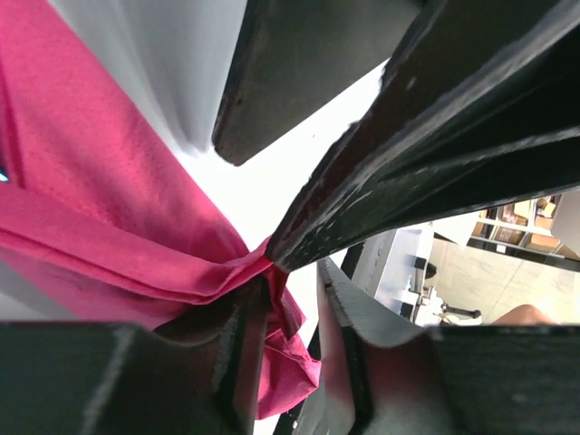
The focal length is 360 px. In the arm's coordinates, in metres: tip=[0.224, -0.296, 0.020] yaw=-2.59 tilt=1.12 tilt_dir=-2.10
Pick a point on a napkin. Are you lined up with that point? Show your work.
Napkin: at (100, 217)
Where the gripper would land if lowered vertically: (249, 250)
Error right in the picture ~ -0.067 m
Error up in the picture ~ 0.044 m
Picture right, in the arm's axes = (cos(yaw), sin(yaw)) = (cos(-2.59), sin(-2.59)) = (-0.852, -0.524)
Picture up, in the arm's axes = (-sin(yaw), cos(yaw)) = (0.524, -0.852)
Move = error right * picture right + error up * picture up = -0.067 * (-0.852, -0.524) + 0.044 * (0.524, -0.852) = (0.080, -0.002) m
New position = tip + move = (0.224, -0.296) + (0.080, -0.002) = (0.304, -0.298) m
Length of the move = sqrt(0.080**2 + (-0.002)**2) = 0.080 m
Lined up (within 0.02 m)? 0.080 >= 0.02, so no
